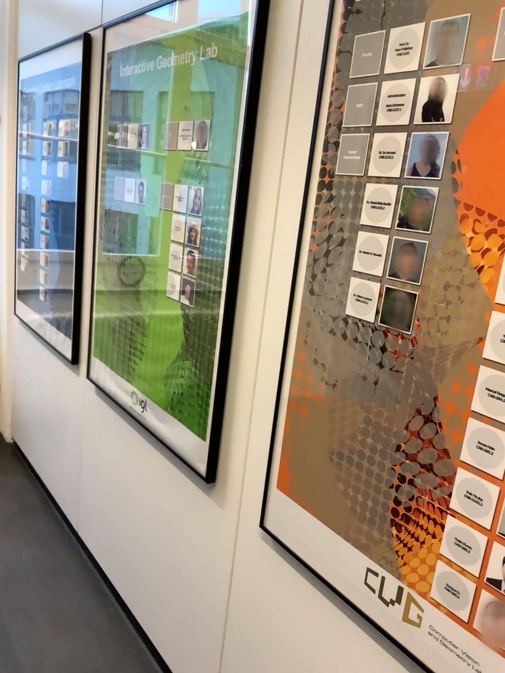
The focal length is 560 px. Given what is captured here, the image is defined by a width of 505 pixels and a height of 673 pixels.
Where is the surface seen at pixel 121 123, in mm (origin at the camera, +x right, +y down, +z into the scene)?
(-442, -696, 1902)

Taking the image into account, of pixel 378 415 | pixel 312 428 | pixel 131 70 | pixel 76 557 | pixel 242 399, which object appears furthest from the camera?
pixel 76 557

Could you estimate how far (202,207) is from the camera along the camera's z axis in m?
1.52

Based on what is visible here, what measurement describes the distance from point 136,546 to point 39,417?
1195 mm

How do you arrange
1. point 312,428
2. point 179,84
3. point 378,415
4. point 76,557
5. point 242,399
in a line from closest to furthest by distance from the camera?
point 378,415 < point 312,428 < point 242,399 < point 179,84 < point 76,557

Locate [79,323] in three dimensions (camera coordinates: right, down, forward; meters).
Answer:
(-0.70, -0.02, 2.29)

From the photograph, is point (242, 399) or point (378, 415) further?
point (242, 399)

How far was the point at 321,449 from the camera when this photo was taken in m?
1.20

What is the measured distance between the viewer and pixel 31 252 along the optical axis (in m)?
2.91

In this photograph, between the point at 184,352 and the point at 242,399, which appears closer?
the point at 242,399

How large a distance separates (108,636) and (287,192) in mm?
1736

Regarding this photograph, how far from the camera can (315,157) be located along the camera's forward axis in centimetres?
116

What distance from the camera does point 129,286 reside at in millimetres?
1912

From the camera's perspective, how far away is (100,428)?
2.25 metres

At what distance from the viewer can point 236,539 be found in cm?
150

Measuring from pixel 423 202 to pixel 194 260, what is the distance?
76 cm

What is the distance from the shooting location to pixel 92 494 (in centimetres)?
238

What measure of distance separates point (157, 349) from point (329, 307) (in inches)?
30.4

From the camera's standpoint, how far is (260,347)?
1374 millimetres

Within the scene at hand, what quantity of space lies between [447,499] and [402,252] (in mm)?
431

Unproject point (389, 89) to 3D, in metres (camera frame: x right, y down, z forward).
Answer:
(0.25, -0.43, 1.00)

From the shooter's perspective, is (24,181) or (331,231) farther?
(24,181)

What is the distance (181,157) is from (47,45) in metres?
1.39
